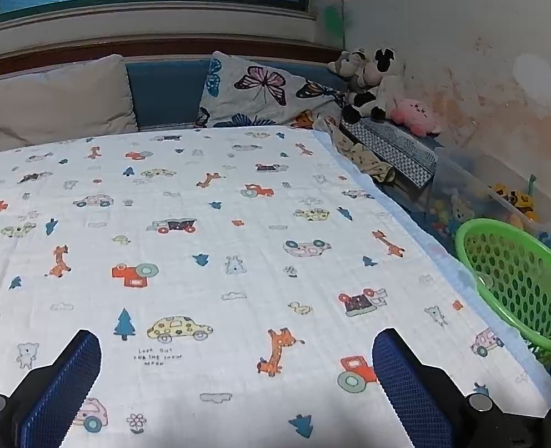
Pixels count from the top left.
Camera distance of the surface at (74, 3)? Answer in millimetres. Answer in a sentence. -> The surface at (74, 3) lies at roughly 1463 mm from the camera.
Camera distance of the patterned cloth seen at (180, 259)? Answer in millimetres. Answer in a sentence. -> The patterned cloth seen at (180, 259) lies at roughly 334 mm from the camera.
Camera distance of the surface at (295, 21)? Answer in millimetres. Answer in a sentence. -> The surface at (295, 21) lies at roughly 1956 mm from the camera.
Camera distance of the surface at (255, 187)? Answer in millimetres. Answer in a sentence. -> The surface at (255, 187) lies at roughly 481 mm from the camera.
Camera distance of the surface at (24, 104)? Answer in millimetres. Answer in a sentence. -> The surface at (24, 104) lies at roughly 905 mm from the camera.
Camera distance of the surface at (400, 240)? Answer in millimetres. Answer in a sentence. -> The surface at (400, 240) lies at roughly 420 mm from the camera.
